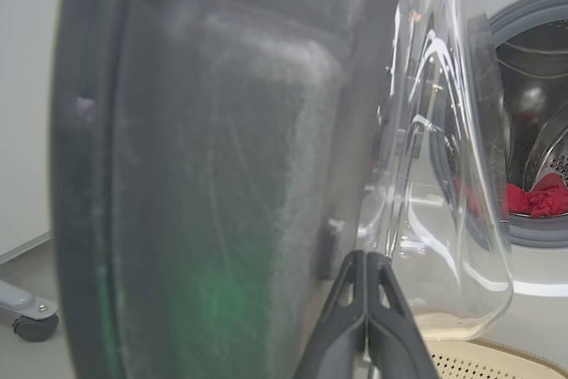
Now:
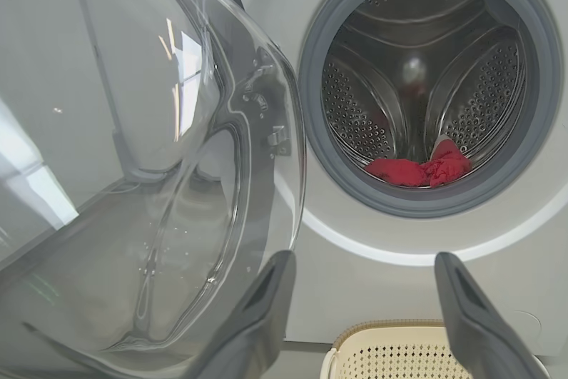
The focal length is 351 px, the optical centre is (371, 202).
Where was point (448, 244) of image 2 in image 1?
[534, 276]
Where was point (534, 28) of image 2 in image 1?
out of view
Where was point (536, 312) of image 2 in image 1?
out of view
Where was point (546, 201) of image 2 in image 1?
out of view
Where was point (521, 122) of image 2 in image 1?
out of view
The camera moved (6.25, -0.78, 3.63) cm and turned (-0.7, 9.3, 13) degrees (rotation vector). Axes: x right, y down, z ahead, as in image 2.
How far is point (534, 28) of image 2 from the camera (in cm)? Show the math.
Same point in image 1: out of view, so can't triangulate
Depth: about 38.0 cm
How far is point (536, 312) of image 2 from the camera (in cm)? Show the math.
Same point in image 1: out of view, so can't triangulate
Depth: about 55.6 cm
